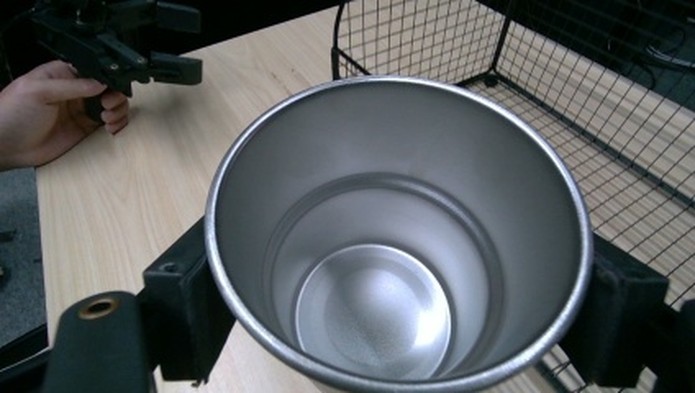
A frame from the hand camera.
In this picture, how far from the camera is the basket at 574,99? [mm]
~381 millimeters.
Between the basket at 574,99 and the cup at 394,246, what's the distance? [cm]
~36.8 centimeters.
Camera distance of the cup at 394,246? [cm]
~12.0 centimeters.
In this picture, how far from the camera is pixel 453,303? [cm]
~10.7 centimeters.
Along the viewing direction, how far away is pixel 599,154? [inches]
~13.1 inches.
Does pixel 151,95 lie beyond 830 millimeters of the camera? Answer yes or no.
No.
